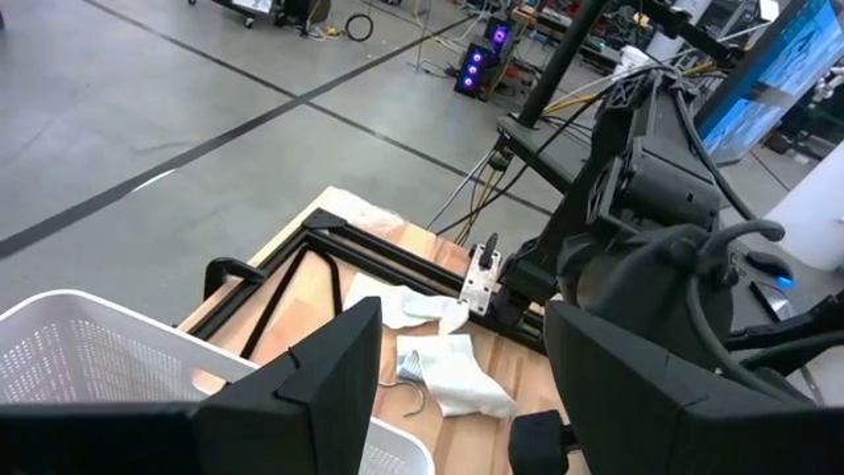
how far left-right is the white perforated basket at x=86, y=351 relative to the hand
322mm left
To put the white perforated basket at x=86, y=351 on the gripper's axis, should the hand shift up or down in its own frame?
down
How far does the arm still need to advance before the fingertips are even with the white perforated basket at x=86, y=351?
232mm
